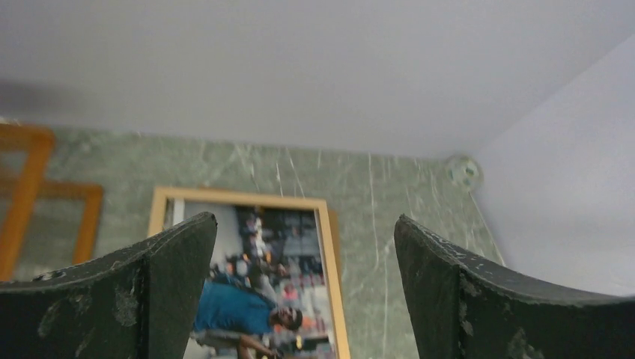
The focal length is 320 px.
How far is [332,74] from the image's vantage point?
628 millimetres

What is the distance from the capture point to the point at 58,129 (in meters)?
0.587

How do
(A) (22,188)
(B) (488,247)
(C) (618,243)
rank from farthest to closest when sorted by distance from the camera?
(B) (488,247) → (C) (618,243) → (A) (22,188)

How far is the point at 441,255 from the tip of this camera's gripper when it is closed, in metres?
0.070

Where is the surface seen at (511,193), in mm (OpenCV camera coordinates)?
(556, 34, 914)

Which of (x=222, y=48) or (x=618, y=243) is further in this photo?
(x=618, y=243)

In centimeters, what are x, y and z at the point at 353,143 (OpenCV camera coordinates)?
(9.6, -9.9, 83.7)

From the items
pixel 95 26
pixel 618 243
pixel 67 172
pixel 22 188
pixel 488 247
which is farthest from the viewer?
pixel 488 247

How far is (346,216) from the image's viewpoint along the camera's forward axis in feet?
2.437

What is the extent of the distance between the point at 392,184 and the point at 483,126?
310mm

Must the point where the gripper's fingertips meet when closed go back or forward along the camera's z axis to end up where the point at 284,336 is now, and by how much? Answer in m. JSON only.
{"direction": "forward", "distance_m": 0.398}

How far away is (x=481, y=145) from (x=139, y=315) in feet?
3.486

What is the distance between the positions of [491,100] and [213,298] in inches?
30.33

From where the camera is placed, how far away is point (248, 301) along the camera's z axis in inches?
21.81

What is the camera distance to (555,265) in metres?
0.806

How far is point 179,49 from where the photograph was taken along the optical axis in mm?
523

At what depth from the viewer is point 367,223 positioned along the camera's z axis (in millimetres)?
758

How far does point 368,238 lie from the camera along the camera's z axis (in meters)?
0.736

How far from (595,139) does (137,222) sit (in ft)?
3.250

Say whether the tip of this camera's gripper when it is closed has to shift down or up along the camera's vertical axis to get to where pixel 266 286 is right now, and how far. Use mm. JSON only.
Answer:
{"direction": "down", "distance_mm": 172}

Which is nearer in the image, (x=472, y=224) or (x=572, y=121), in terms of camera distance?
(x=572, y=121)

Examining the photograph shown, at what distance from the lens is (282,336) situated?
1.793ft

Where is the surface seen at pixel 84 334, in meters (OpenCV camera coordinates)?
(-0.048, 0.032, 0.066)

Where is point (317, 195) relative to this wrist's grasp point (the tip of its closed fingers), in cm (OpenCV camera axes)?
(0.9, 1.5, 59.4)

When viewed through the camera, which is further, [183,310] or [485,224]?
[485,224]

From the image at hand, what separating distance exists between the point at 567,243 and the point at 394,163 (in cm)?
46.4

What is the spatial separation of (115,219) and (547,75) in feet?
3.159
